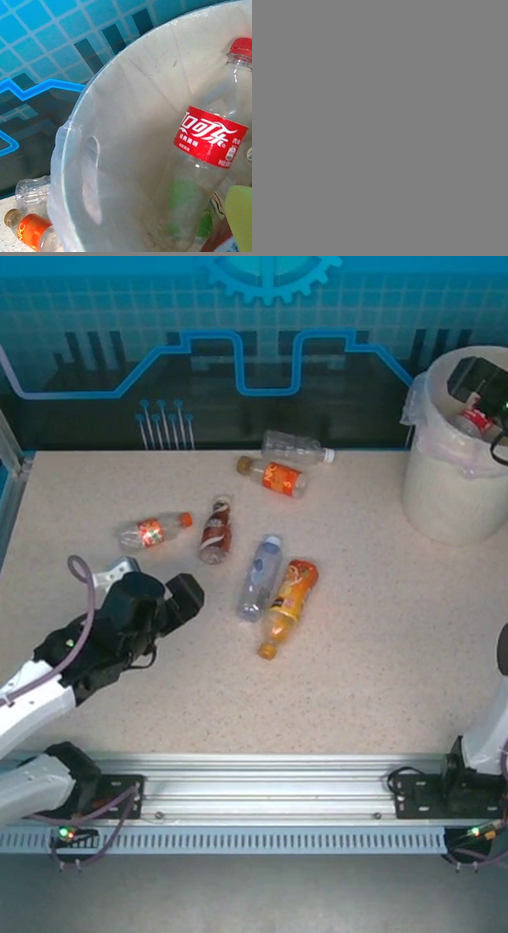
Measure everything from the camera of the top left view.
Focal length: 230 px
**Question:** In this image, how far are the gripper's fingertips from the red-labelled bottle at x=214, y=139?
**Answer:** Around 16.0 cm.

